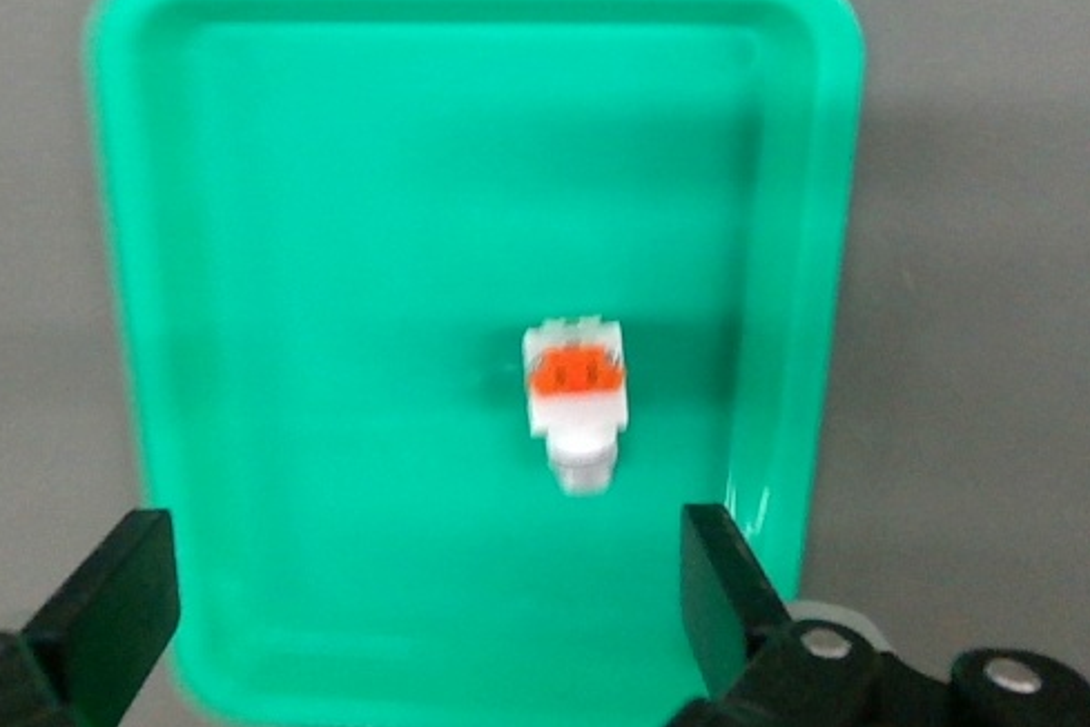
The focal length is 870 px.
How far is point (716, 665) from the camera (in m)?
0.127
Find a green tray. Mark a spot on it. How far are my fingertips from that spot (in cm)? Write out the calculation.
Where the fingertips would meet: pixel (431, 563), depth ≈ 16.4 cm
Green tray: pixel (382, 161), depth ≈ 33.0 cm
Forward = object depth - fingertip depth = 33.0 - 16.4 = 16.6 cm
Right of the fingertips ≈ -2.9 cm
Down from the fingertips ≈ -9.1 cm
Total distance = √(forward² + right² + down²) = √(16.6² + (-2.9)² + (-9.1)²) = 19.2 cm
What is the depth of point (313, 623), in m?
0.398
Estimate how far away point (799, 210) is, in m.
0.299
